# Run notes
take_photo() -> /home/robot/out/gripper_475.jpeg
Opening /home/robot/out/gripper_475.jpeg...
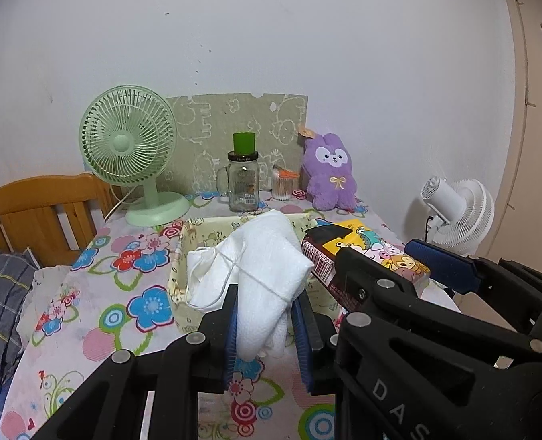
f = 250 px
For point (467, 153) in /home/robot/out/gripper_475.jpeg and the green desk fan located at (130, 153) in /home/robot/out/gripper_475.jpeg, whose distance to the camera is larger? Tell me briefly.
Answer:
It's point (467, 153) in /home/robot/out/gripper_475.jpeg.
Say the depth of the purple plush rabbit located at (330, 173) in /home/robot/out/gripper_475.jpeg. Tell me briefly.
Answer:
I'd say 606 millimeters.
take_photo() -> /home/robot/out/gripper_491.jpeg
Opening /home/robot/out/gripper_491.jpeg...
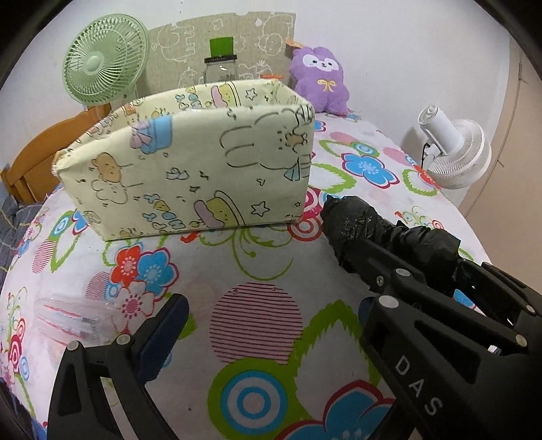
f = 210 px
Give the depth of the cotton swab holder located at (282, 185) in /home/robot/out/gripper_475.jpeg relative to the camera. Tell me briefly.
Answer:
The camera is 650 millimeters from the cotton swab holder located at (282, 185) in /home/robot/out/gripper_475.jpeg.
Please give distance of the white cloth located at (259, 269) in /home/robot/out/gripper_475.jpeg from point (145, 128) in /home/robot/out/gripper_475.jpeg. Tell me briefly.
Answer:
The distance is about 418 millimeters.
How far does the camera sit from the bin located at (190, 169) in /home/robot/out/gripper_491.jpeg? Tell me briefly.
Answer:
117 millimeters, roughly.
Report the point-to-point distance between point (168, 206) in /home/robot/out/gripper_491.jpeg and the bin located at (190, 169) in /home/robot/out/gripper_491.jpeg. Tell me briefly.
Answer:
37 millimeters or so.
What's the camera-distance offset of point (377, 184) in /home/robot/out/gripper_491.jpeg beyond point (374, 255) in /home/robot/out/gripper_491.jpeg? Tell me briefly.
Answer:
Point (377, 184) in /home/robot/out/gripper_491.jpeg is farther by 122 millimeters.
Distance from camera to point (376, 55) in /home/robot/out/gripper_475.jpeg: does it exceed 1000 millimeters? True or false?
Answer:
False.
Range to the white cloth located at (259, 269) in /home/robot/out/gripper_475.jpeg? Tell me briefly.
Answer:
Somewhere near 105 millimeters.
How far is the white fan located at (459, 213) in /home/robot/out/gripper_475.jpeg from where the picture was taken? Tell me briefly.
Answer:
Approximately 641 millimeters.
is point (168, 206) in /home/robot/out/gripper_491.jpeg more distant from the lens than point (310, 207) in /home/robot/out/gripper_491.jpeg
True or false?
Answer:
False.
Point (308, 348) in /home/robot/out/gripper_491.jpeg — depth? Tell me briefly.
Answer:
Approximately 110 millimeters.
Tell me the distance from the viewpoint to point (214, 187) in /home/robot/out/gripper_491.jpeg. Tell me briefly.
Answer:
Around 130 millimeters.
